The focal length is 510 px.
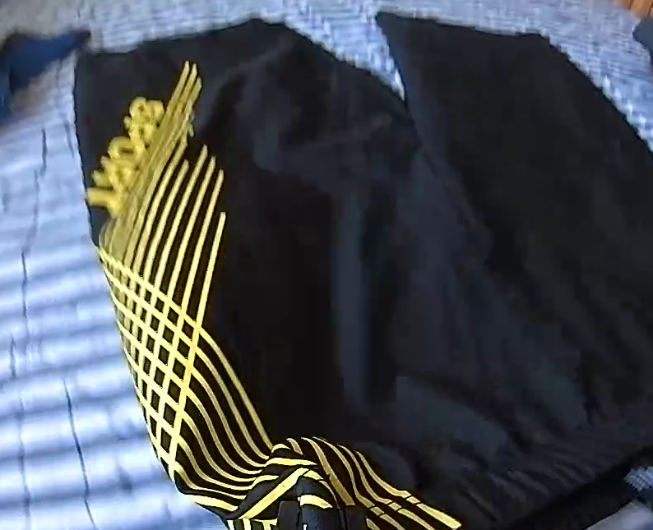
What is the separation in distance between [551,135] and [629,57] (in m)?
0.382

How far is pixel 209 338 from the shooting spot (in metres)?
0.183

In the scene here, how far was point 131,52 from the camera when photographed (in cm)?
41.7

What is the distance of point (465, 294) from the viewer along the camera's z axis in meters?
0.242

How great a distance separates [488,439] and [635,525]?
0.085 meters

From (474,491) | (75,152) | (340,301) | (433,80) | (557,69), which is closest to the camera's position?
(474,491)

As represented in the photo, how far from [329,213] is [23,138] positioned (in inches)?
9.81

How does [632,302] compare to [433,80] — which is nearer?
[632,302]

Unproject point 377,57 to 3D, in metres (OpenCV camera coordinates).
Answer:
(0.045, -0.190, 0.429)

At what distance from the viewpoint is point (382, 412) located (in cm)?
20.1

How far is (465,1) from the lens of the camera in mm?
591

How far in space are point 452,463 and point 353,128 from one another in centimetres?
22.4

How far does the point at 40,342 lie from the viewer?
0.217m

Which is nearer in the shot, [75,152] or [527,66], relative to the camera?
[75,152]

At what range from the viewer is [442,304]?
0.239m

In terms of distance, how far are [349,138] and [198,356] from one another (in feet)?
0.629

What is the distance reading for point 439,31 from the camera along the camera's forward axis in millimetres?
458

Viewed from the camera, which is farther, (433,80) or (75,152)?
(433,80)

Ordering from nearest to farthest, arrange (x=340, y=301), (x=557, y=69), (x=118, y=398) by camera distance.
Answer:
(x=118, y=398) < (x=340, y=301) < (x=557, y=69)

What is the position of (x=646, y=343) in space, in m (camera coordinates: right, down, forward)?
(0.175, 0.033, 0.236)

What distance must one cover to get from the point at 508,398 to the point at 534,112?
26.4 cm

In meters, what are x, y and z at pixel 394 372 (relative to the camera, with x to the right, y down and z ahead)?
(0.029, 0.046, 0.214)

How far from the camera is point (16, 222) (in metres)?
0.272
